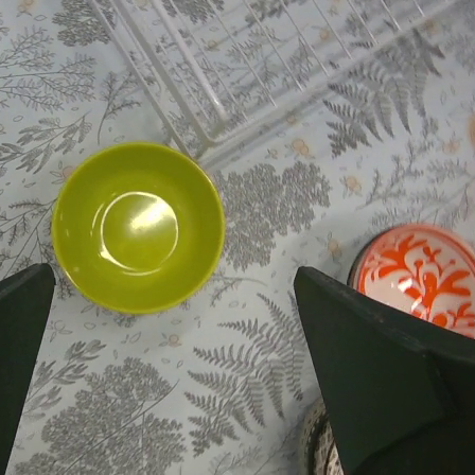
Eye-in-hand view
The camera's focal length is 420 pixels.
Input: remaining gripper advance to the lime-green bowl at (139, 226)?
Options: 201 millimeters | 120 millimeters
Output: 120 millimeters
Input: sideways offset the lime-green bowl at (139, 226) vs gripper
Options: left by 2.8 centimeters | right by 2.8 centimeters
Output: left by 2.8 centimeters
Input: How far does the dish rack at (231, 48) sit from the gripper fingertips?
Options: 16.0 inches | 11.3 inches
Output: 11.3 inches
